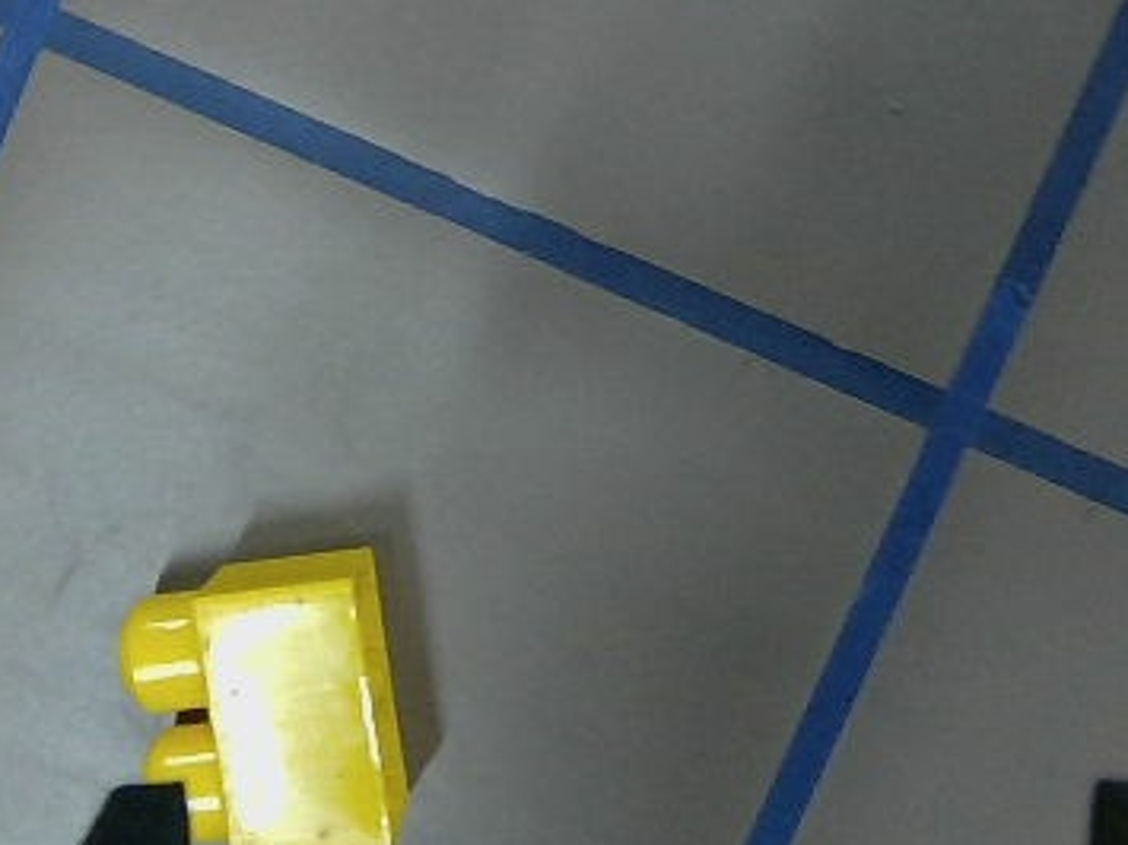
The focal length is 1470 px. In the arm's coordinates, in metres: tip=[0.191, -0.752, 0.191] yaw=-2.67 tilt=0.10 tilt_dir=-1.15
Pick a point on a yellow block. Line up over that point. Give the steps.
Yellow block: pixel (284, 754)
Going straight down, the gripper lands at: (591, 502)
Error right in the picture: about -0.070 m
Error up in the picture: about -0.050 m
Picture right, in the arm's axes = (cos(yaw), sin(yaw)) = (cos(-2.67), sin(-2.67)) = (-0.891, -0.454)
Picture up, in the arm's axes = (-sin(yaw), cos(yaw)) = (0.454, -0.891)
Move = error right * picture right + error up * picture up = -0.070 * (-0.891, -0.454) + (-0.050) * (0.454, -0.891) = (0.040, 0.076) m
Target = tip + move = (0.191, -0.752) + (0.040, 0.076) = (0.231, -0.676) m
Length of the move = sqrt(0.040^2 + 0.076^2) = 0.086 m
Lined up before the move (within 0.02 m)? 0.086 >= 0.02, so no
